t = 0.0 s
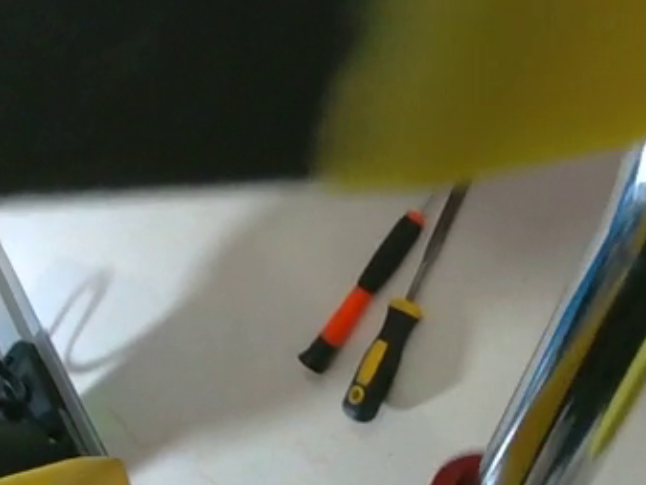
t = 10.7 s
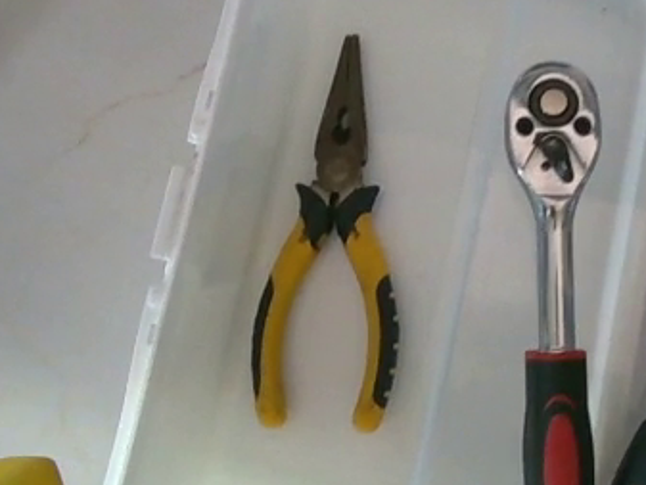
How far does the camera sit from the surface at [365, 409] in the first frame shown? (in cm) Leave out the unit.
35.6
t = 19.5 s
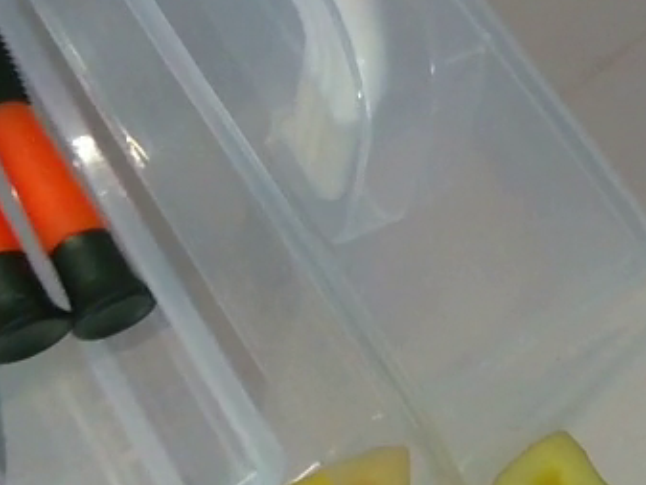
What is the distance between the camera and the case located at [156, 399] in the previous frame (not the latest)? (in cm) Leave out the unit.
26.0
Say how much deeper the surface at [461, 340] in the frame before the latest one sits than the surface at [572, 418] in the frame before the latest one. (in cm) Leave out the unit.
9.4
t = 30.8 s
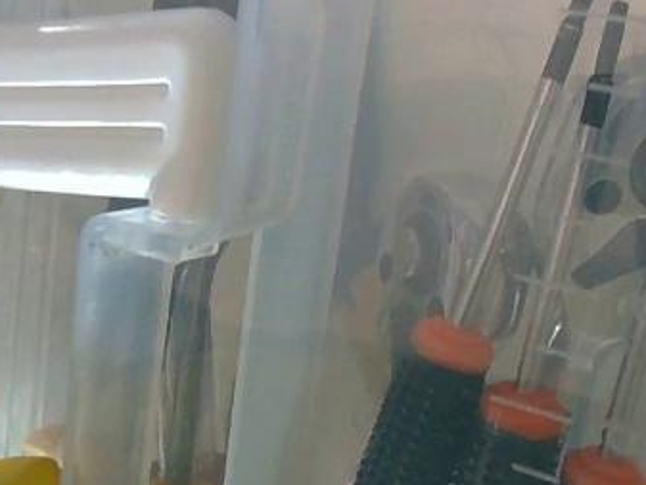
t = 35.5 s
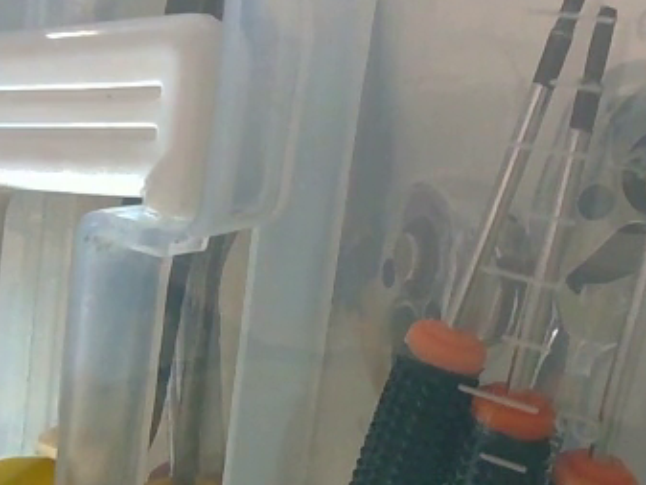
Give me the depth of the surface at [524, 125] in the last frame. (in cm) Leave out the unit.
17.6
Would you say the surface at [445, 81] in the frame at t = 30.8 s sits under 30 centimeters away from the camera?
Yes.
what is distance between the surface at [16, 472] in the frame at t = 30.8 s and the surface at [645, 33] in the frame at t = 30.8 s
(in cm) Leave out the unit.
14.5
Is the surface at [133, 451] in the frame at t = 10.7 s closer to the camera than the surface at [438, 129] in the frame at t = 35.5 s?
No.
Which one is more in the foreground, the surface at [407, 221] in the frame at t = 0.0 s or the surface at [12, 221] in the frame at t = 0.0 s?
surface at [407, 221] in the frame at t = 0.0 s
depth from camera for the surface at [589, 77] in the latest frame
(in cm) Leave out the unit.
16.7
